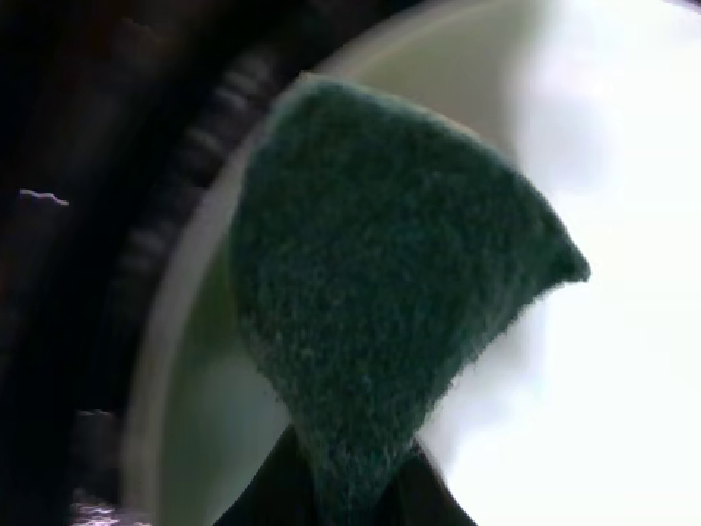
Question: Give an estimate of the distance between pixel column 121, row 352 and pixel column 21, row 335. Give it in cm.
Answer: 1.8 cm

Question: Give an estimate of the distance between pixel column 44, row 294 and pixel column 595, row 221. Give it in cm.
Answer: 12.5 cm

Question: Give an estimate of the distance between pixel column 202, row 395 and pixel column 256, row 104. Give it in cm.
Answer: 6.1 cm

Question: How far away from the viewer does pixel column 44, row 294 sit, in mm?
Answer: 87 mm

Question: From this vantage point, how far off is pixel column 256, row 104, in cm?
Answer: 9.6 cm

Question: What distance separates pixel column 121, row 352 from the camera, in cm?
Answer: 9.2 cm

